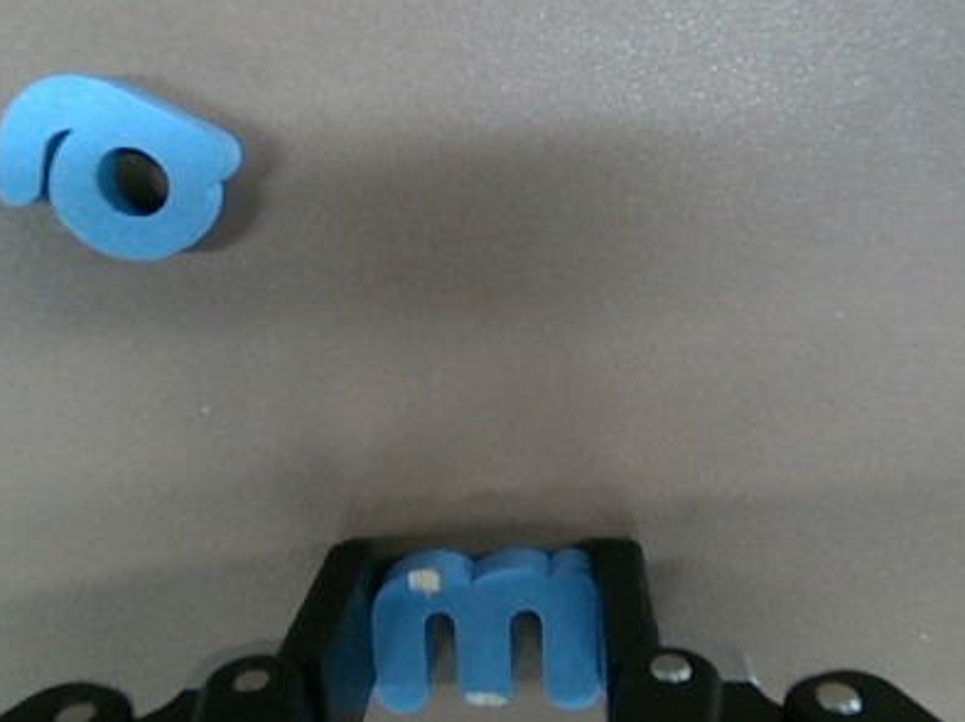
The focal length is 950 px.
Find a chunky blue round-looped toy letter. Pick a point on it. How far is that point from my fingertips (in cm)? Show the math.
Where the fingertips would meet: pixel (482, 595), depth: about 16.4 cm
Chunky blue round-looped toy letter: pixel (62, 136), depth: about 14.3 cm
Forward = object depth - fingertip depth = 14.3 - 16.4 = -2.1 cm
Right of the fingertips: about -6.2 cm
Down from the fingertips: about -7.7 cm
Straight-line distance = sqrt(forward^2 + right^2 + down^2) = sqrt((-2.1)^2 + (-6.2)^2 + (-7.7)^2) = 10.1 cm
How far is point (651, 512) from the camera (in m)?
0.153
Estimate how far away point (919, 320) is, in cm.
15.0
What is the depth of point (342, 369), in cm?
15.0
